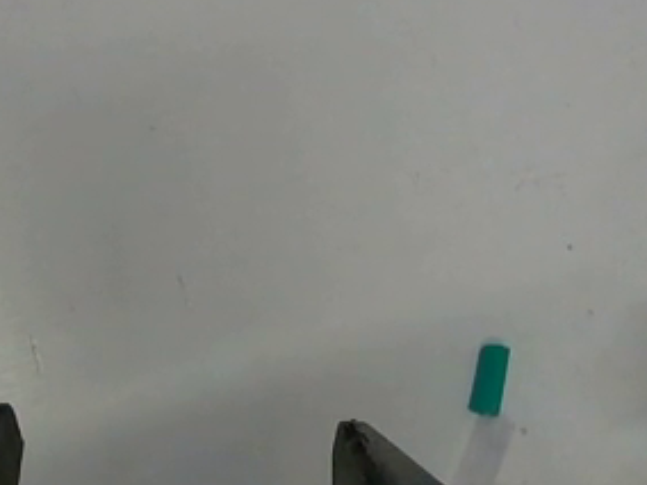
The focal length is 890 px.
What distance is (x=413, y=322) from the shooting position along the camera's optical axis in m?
0.392

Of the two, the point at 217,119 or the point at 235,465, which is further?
the point at 217,119

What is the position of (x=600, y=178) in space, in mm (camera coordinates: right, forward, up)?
(127, 438, 28)

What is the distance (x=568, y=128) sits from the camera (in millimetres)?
437

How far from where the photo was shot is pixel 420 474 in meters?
0.115

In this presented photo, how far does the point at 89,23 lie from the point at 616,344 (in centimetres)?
27.3

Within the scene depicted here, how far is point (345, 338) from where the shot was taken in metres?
0.380

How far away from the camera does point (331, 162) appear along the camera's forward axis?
394 millimetres

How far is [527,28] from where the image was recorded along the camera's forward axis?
0.441 metres

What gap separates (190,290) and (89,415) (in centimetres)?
6.5

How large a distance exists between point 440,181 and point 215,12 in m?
0.123

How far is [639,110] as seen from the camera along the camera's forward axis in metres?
0.453

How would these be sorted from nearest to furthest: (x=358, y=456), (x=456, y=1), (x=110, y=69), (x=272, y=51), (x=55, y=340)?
1. (x=358, y=456)
2. (x=55, y=340)
3. (x=110, y=69)
4. (x=272, y=51)
5. (x=456, y=1)

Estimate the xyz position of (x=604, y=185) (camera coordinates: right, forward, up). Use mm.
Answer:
(129, 438, 25)

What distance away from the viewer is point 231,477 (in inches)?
13.85

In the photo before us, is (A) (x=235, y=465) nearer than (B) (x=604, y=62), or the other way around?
(A) (x=235, y=465)

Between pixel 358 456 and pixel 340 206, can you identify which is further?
pixel 340 206

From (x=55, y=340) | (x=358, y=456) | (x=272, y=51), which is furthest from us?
(x=272, y=51)

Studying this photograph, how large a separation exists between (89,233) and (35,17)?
0.092 m

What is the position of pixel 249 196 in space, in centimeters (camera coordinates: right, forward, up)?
(-3.2, 37.8, 1.9)

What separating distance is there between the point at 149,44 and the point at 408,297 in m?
0.154

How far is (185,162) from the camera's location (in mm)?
372

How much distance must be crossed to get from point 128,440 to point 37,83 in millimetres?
149
